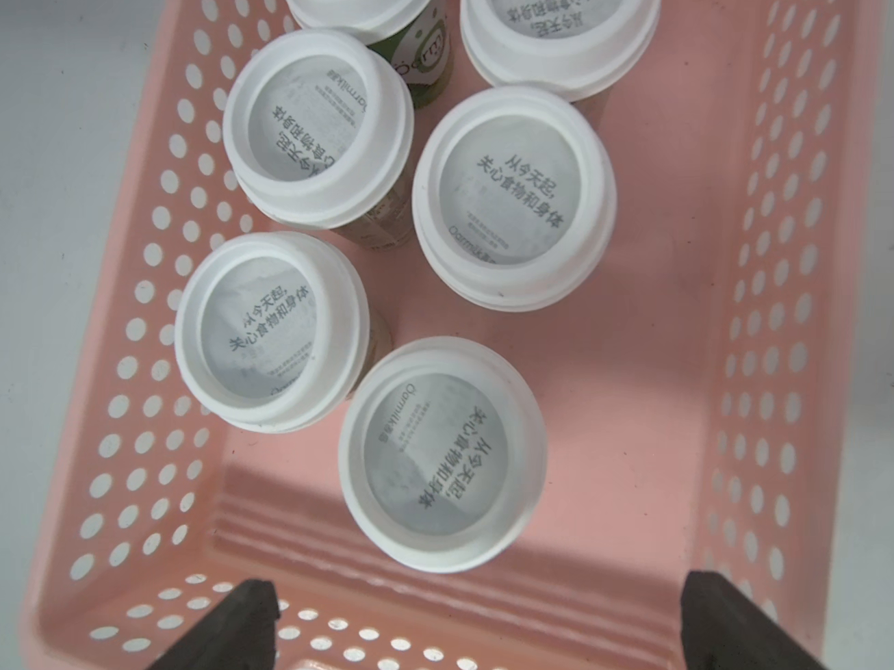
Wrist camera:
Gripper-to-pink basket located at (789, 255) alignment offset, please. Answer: right by 11.9 centimetres, up by 3.6 centimetres
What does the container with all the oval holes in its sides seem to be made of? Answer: It seems to be made of plastic.
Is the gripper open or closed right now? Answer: It's open.
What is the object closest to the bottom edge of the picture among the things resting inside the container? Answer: It is a jar with a white lid that has Chinese writing on top.
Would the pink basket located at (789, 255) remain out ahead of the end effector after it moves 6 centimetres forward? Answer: yes
